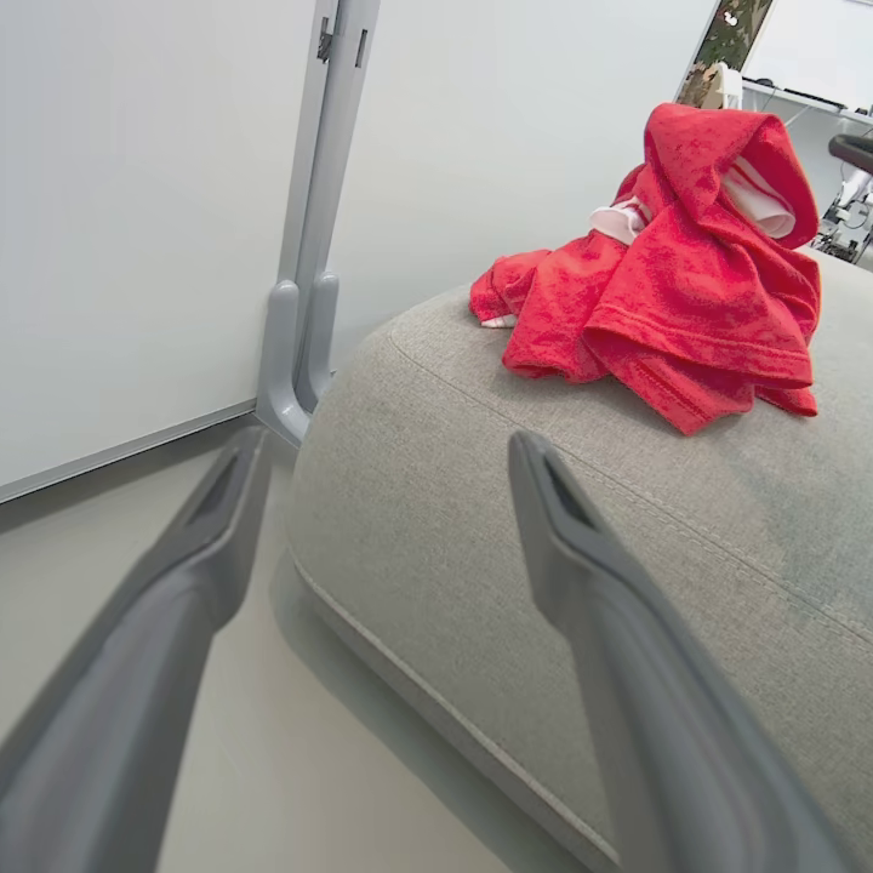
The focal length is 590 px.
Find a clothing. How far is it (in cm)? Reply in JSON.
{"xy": [669, 304], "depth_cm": 34.7}
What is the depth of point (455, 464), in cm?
37.6
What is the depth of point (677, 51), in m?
1.15
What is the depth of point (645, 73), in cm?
109.3
